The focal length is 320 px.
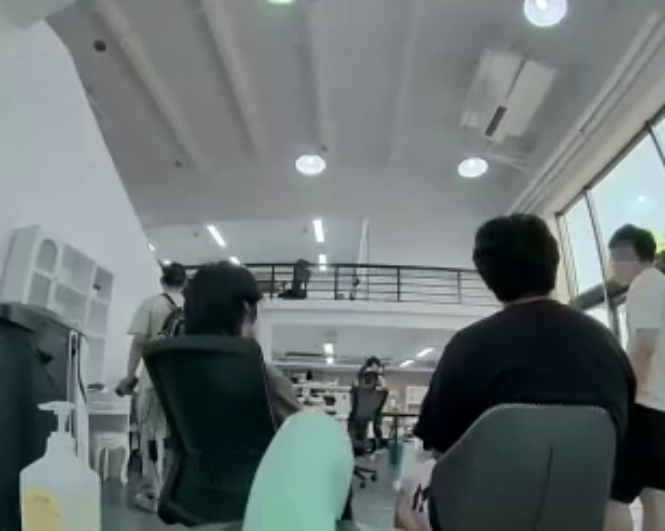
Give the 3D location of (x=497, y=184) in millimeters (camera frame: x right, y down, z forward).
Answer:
(3241, -1707, 6412)

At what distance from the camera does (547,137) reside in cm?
501.6

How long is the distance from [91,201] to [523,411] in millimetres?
3494

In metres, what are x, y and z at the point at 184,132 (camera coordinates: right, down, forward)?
(-2.665, -2.615, 5.856)

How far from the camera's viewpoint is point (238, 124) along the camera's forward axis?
5895 millimetres

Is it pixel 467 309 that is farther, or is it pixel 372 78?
pixel 467 309

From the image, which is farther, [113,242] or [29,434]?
[113,242]

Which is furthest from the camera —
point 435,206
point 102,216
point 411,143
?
point 435,206

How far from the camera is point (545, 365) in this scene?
59.7 cm

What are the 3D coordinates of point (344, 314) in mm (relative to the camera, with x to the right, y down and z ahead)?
(238, 925, 6283)

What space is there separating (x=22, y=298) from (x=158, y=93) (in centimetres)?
472.8

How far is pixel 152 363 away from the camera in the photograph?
0.835 m

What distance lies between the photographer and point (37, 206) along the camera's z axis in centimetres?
202.8

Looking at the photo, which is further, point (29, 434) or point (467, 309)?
point (467, 309)

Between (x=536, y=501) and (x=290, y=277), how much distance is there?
6606mm

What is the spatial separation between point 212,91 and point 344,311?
4.589 meters

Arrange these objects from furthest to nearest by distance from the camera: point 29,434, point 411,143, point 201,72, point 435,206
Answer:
point 435,206, point 411,143, point 201,72, point 29,434

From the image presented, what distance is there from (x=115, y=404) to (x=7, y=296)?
3.870ft

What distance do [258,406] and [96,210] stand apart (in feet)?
9.922

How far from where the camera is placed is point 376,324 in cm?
621.5

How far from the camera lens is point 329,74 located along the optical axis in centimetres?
506.0

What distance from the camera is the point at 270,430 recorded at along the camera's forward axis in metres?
0.717

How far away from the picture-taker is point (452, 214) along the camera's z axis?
7062 mm
